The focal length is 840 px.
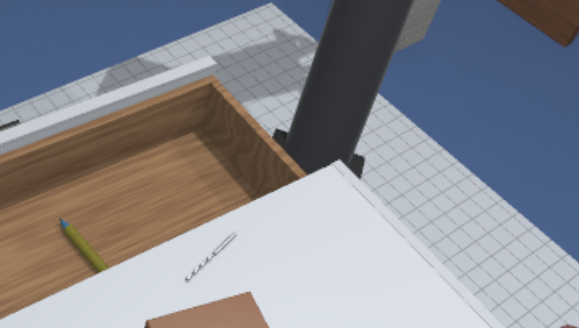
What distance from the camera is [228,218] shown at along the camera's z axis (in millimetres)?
618

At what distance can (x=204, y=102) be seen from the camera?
2.499 ft

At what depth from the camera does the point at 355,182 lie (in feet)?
2.202

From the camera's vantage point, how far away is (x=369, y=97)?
2.553 ft

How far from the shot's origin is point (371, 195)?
26.22 inches

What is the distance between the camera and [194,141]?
2.551 feet

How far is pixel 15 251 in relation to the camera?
652 millimetres

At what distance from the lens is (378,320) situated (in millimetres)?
592

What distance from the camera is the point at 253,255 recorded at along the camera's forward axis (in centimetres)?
60.2
